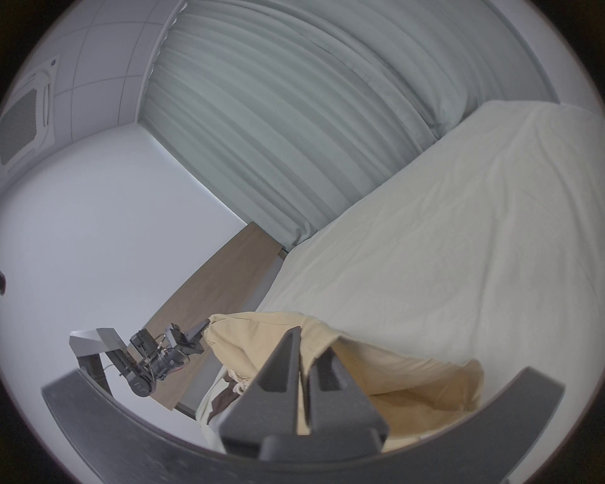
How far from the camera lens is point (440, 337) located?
19.1 centimetres

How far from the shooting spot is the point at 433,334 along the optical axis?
0.20m

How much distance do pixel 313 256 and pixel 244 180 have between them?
2.885ft

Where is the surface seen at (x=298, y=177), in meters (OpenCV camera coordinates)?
(-0.024, -0.482, 1.155)

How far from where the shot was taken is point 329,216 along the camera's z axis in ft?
4.26

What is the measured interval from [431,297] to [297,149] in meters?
1.15

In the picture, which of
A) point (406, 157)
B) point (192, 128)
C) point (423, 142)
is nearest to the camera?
point (423, 142)

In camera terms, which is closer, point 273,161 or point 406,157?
point 406,157

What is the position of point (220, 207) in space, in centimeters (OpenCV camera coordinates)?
(-78.4, -34.4, 146.2)

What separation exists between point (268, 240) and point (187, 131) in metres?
1.30

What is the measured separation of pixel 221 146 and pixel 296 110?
2.311 ft

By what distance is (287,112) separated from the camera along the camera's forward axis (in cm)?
90.8

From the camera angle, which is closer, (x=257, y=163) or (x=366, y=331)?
(x=366, y=331)

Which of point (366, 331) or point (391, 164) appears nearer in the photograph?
point (366, 331)

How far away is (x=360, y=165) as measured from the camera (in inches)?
39.59

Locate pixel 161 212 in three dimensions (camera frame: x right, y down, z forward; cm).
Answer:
(-112.4, -24.6, 105.5)

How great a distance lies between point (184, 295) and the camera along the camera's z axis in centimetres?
87.1

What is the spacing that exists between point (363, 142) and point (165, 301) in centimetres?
160.6

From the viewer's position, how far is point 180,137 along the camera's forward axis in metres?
1.18

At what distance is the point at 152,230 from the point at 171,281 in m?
0.43

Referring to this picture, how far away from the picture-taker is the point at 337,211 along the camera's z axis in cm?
123.2

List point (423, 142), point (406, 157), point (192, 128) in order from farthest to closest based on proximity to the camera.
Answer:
1. point (192, 128)
2. point (406, 157)
3. point (423, 142)

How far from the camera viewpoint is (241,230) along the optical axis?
4.640 feet
